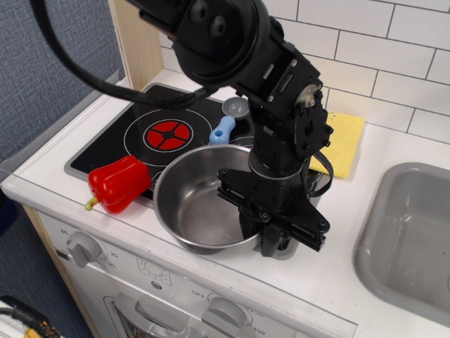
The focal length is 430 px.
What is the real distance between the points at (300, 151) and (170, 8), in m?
0.150
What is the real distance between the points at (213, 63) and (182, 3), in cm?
3.5
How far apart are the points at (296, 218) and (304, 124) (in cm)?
9.3
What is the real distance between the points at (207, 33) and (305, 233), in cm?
21.2
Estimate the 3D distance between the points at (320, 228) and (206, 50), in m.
0.192
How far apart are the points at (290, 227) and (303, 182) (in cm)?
3.9
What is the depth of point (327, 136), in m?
0.302
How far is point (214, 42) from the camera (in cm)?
18.3
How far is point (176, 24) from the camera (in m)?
0.168
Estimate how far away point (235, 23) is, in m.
0.186
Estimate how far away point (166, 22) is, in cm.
17.1
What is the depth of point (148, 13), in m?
0.177
